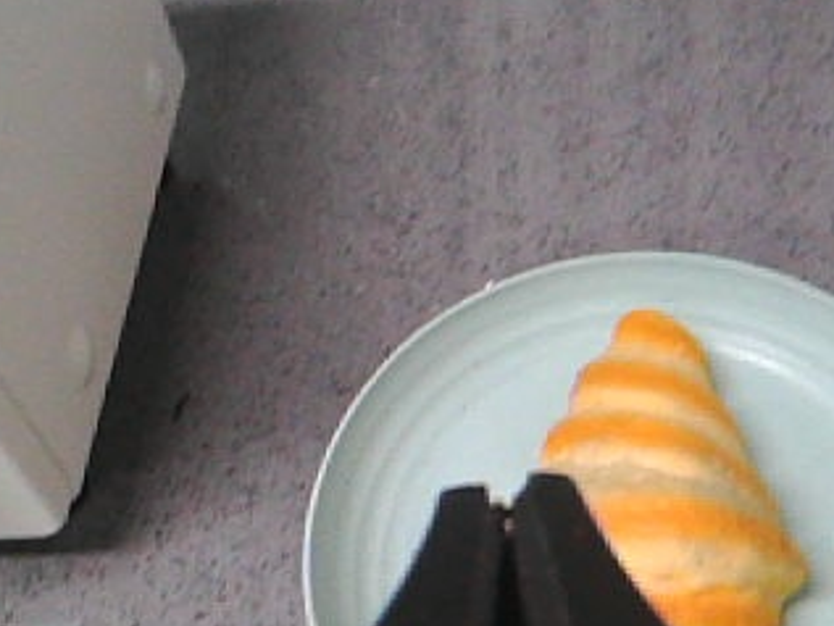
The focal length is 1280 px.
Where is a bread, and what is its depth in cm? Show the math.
Position in the image: (648, 443)
Opposite edges: (588, 366), (782, 605)
Span in pixels = √((782 - 588)² + (605 - 366)²) = 308 px
Actual span ≈ 9.0 cm
Depth = focal length · actual span / span in pixels = 1280 · 9.0 / 308 = 37.4 cm
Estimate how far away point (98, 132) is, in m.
0.419
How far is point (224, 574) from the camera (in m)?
0.402
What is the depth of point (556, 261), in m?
0.472
